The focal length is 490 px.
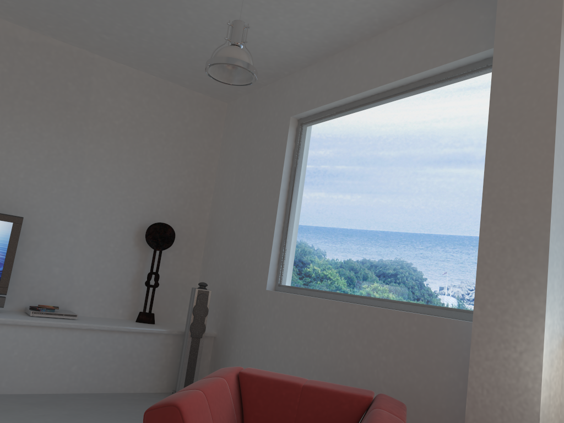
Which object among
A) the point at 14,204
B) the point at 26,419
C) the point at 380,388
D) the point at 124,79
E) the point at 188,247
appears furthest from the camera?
the point at 188,247

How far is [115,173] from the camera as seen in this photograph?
18.1ft

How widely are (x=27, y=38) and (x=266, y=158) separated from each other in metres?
2.75

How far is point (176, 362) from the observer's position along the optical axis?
520 centimetres

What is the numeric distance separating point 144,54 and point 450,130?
3.39 meters

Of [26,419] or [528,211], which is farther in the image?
[26,419]

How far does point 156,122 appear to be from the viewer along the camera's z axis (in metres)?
5.81

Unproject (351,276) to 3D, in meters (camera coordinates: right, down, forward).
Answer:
(0.58, 0.54, 4.08)

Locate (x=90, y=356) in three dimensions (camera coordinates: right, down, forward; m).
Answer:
(-1.84, 1.39, 4.69)

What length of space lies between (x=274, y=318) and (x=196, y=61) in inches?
112

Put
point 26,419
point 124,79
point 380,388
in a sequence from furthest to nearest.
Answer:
point 124,79
point 26,419
point 380,388

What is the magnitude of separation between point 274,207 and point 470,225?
7.20ft

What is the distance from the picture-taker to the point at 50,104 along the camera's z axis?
203 inches

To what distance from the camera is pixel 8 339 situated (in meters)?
4.30

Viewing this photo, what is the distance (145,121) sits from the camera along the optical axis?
5735 mm

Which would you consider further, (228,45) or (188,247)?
(188,247)

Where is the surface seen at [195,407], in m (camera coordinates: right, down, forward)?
(-0.40, 0.91, 2.28)

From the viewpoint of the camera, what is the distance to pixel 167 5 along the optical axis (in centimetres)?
422

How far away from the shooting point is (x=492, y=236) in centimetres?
276

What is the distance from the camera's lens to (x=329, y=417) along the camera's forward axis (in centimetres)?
262

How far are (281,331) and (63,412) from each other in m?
1.93

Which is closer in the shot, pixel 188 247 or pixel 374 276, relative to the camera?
pixel 374 276

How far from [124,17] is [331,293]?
316cm
